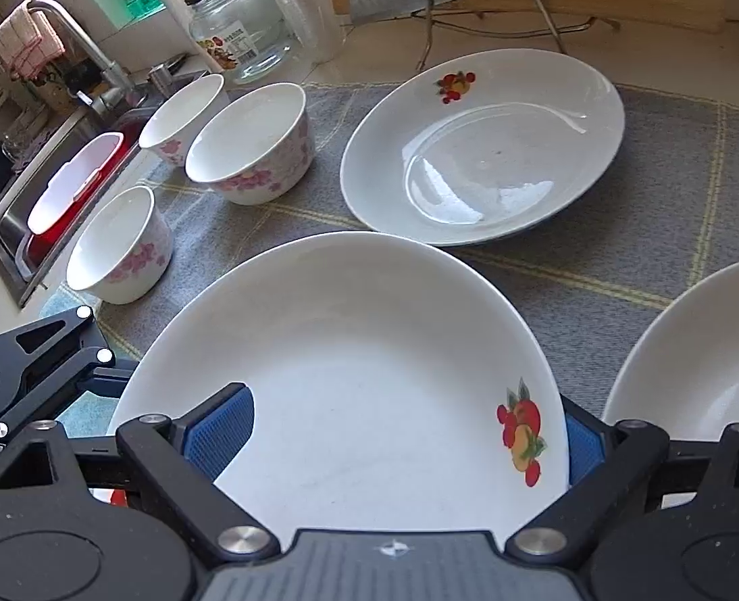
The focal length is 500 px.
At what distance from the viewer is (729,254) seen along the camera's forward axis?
0.668 ft

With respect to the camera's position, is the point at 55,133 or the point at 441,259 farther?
the point at 55,133

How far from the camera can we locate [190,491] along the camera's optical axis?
0.07 metres

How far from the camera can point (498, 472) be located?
0.412 ft

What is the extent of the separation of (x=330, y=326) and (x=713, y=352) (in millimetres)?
165

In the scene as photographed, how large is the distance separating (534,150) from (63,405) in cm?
29.7

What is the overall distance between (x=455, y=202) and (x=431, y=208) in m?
0.01

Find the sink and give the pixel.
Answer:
(67, 192)

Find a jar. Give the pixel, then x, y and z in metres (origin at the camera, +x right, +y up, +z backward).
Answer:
(242,16), at (-0.152, 0.327, -0.505)

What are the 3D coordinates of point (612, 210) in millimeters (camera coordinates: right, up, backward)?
(134, 49, -252)

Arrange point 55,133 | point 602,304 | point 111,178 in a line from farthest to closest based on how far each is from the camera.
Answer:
1. point 55,133
2. point 111,178
3. point 602,304

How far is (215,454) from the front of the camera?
11.4 cm

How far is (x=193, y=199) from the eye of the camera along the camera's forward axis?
1.491 ft

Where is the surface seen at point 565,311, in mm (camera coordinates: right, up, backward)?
(96, -6, -235)

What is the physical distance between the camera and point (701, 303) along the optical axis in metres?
0.17

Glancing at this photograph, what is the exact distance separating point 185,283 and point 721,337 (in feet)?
1.19

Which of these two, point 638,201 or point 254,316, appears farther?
point 638,201

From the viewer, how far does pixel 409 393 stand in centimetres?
16.1

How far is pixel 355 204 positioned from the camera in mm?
297
